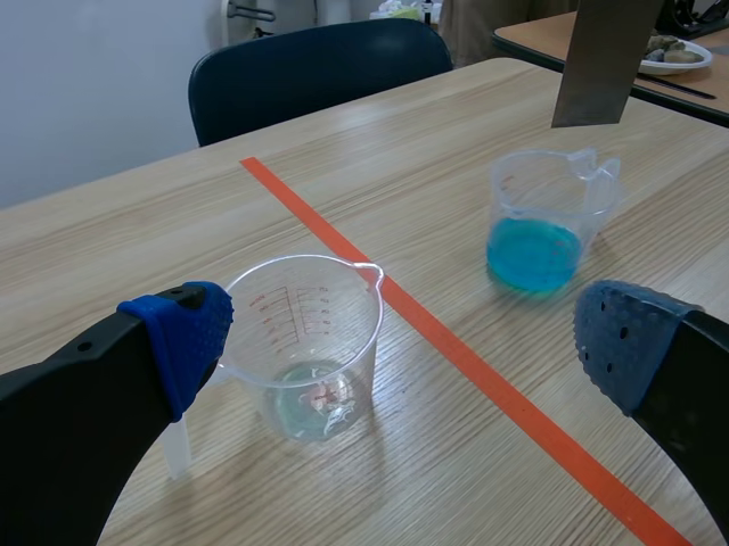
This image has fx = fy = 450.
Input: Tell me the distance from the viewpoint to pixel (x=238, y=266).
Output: 397 millimetres from the camera.
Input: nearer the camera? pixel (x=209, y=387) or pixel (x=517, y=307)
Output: Going with pixel (x=209, y=387).
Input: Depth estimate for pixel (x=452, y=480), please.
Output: Its depth is about 260 millimetres.
